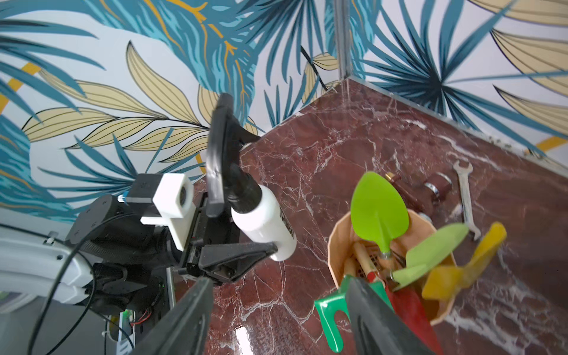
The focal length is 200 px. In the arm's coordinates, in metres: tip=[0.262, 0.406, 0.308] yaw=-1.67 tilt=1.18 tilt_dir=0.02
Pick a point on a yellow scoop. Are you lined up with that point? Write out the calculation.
Yellow scoop: pixel (448, 279)
Spot straight below the gripper: (320, 323)
Offset right in the image ≈ 0.111 m
Offset up in the image ≈ 0.020 m
Image right, in the arm's axes = (cos(yaw), sin(yaw)) = (cos(-1.67), sin(-1.67)) = (-0.099, -0.995)
Image up, in the arm's axes = (-sin(yaw), cos(yaw)) = (0.995, -0.099)
Move = offset right × image right + offset up × image up = 0.111 × (-0.099, -0.995) + 0.020 × (0.995, -0.099) = (0.009, -0.112) m
Goal = tip + move = (0.262, 0.406) + (0.009, -0.112) = (0.271, 0.294) m
Length of the move = √(0.009² + (-0.112)²) = 0.112 m
Lined up (within 0.02 m)? 0.112 ≥ 0.02, so no
